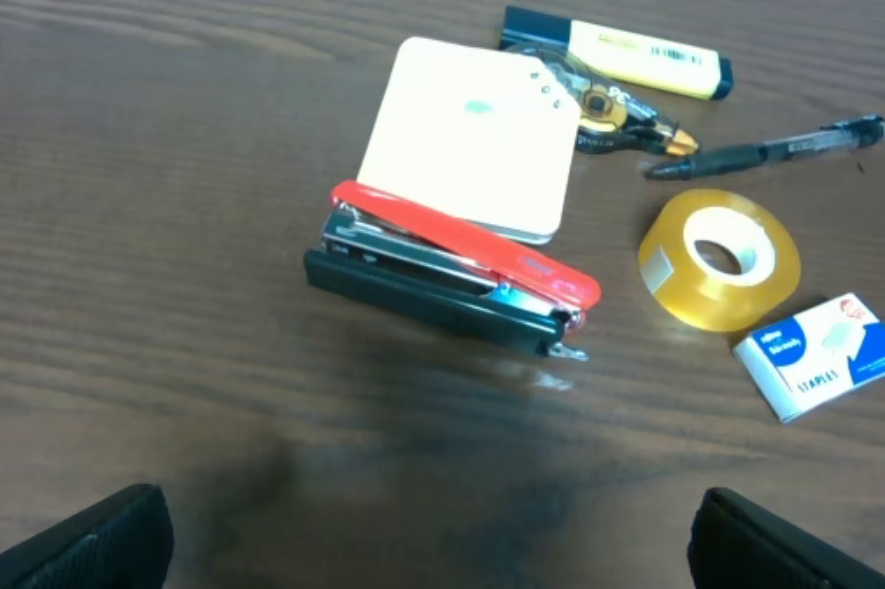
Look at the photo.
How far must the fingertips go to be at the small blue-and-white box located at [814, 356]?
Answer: about 17.1 cm
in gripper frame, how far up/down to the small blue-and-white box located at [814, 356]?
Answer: 2.7 cm down
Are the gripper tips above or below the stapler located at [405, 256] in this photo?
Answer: below
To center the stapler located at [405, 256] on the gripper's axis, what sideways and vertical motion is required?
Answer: 0.7 cm to the left and 0.4 cm up
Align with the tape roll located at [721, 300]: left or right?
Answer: right
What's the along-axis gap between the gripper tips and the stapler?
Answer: about 11.6 cm
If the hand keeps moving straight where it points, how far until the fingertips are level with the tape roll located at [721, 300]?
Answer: about 11.6 cm
